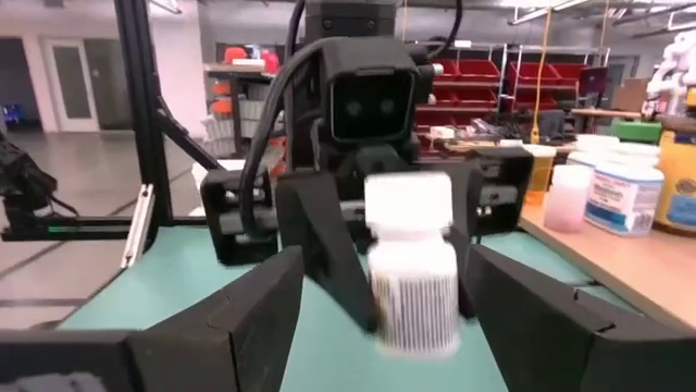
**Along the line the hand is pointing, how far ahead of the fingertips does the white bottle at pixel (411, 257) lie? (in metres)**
0.021 m

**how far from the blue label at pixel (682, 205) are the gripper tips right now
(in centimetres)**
36.6 cm

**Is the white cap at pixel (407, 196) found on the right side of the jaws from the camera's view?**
yes

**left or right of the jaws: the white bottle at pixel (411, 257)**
right

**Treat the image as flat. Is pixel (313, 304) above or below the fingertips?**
below

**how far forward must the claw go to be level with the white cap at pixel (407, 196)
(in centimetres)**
3.6 cm

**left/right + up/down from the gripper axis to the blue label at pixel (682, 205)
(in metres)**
0.298 m to the right and 0.064 m down

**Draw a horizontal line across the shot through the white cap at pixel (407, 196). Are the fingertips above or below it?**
below

